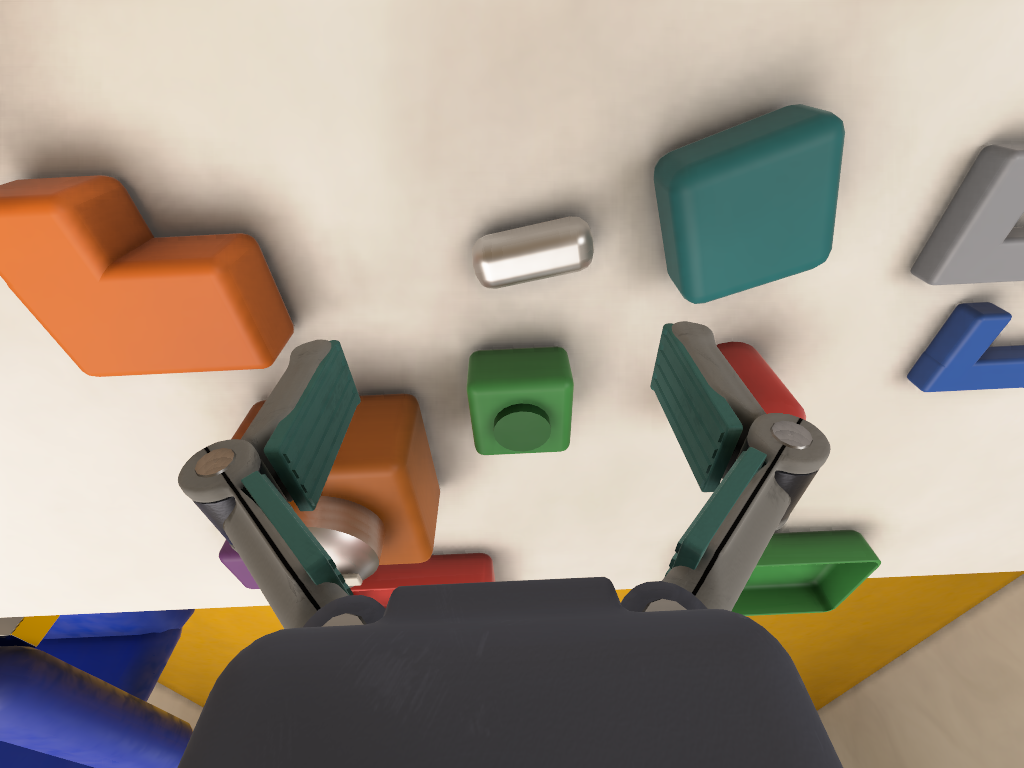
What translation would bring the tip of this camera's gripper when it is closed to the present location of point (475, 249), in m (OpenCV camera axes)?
(-0.013, -0.052, 0.050)

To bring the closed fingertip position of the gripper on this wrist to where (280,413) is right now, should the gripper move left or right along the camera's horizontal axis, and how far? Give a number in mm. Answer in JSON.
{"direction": "left", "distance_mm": 53}

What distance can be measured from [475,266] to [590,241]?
1.99 inches

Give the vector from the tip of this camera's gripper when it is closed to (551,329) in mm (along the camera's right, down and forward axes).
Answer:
(24, -22, 96)

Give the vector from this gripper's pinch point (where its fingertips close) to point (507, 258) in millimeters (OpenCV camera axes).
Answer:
(1, -46, 46)

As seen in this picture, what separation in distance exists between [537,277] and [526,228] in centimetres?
2.1

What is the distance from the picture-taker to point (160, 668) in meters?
0.98

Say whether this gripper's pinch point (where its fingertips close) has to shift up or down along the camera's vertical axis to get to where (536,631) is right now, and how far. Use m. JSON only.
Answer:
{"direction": "down", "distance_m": 0.037}

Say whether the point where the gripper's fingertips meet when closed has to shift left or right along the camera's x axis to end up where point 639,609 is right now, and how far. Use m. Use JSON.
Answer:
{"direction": "right", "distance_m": 0.022}

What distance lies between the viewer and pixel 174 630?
3.356 ft

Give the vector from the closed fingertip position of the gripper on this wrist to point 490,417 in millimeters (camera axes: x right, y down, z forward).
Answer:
(-8, 25, 88)

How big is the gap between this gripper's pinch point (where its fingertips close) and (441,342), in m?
0.11

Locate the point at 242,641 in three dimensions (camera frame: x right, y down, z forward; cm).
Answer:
(-151.1, 144.4, 240.3)

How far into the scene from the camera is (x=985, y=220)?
0.18 meters

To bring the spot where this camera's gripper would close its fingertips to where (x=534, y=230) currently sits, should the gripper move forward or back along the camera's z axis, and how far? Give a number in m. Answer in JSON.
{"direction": "forward", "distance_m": 0.047}

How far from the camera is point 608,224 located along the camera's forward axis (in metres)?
0.20

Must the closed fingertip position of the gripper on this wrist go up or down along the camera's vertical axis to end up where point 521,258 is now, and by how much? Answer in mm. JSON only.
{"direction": "up", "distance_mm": 46}

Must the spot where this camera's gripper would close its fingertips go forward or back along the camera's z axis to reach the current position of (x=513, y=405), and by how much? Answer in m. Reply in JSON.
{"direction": "forward", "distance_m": 0.082}

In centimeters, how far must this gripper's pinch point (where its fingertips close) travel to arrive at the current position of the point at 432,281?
9.5

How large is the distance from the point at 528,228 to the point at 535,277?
0.069 ft
